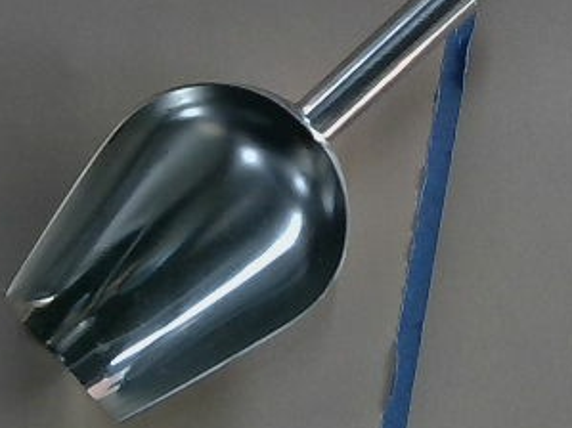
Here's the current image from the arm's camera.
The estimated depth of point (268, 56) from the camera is 14.1 inches.
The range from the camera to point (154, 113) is 12.8 inches.
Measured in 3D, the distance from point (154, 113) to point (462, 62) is 5.0 inches.
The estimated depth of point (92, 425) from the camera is 15.0 inches.
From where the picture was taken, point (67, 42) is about 14.3 inches away.
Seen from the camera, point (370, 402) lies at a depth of 14.7 inches.
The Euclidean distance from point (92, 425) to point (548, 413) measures 7.4 inches.
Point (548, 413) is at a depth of 14.5 inches.
